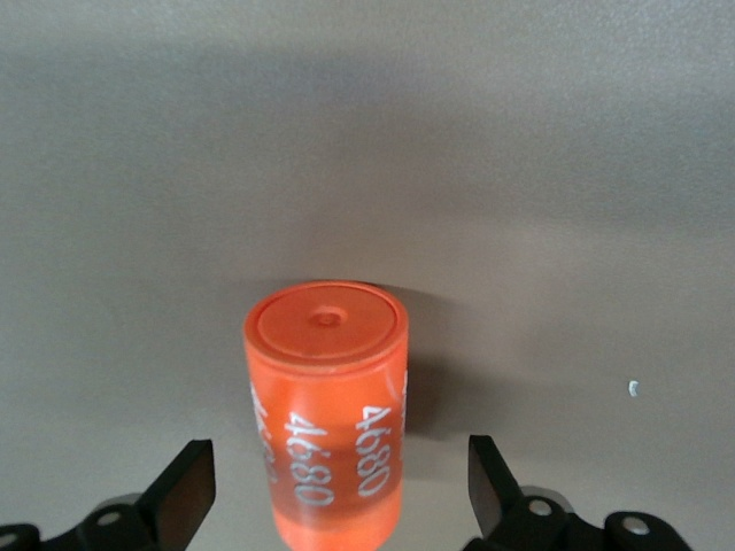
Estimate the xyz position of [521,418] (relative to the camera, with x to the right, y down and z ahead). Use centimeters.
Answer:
(5.5, 5.0, 16.1)

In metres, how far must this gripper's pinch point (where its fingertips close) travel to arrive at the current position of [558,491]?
0.09

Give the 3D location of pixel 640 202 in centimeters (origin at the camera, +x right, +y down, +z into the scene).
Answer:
(7.4, -2.2, 12.2)

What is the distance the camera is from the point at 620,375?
148mm

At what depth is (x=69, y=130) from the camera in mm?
130

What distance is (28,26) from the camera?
0.12 metres

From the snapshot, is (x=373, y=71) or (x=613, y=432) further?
(x=613, y=432)

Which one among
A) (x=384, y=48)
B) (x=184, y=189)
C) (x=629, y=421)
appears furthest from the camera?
(x=629, y=421)

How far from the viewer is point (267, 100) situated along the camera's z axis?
0.394 feet

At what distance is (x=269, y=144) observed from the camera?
125mm

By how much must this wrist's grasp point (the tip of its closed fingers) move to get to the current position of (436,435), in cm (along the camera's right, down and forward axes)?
(3.5, -0.3, 0.5)

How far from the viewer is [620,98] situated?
0.11m

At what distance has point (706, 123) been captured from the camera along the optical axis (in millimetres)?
111

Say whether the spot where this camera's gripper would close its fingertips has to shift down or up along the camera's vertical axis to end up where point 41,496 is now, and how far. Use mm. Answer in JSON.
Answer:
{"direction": "down", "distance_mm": 43}

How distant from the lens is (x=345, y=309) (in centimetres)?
12.6

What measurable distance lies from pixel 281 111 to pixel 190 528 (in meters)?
0.12

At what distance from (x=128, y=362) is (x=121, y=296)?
0.096 feet

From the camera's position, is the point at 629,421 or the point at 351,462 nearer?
the point at 351,462

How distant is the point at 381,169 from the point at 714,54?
3.30 inches

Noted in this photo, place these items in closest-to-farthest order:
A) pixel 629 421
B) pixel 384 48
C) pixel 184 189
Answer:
pixel 384 48, pixel 184 189, pixel 629 421

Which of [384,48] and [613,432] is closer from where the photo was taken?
[384,48]

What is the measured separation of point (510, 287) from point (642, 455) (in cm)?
8.8

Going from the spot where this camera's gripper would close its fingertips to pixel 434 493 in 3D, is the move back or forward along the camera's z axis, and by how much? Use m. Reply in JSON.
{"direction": "forward", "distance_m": 0.020}

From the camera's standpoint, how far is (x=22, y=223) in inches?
5.75

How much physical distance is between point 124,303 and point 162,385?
37mm

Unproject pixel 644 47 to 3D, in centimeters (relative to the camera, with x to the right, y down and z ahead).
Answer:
(6.5, -5.6, 10.5)

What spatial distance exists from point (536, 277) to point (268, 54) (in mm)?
99
